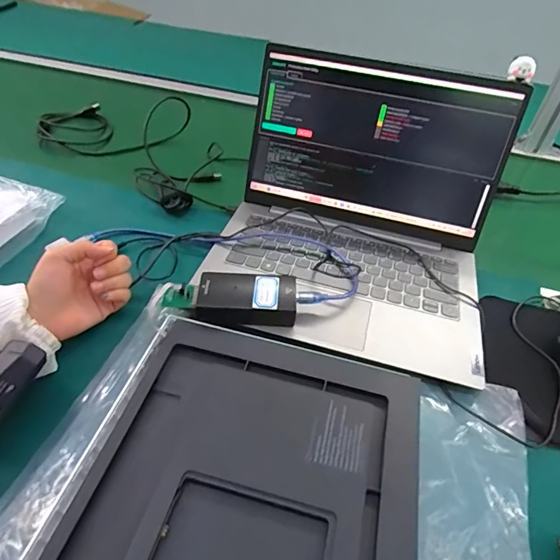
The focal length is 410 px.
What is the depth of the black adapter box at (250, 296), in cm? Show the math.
Opposite edges: (195, 298), (296, 303)
Actual size ≈ 10.6 cm
Apparent size = sqrt((296 - 195)^2 + (303 - 298)^2) = 101 px
Distance from the camera = focal length * actual size / apparent size = 410 * 10.6 / 101 = 43.0 cm
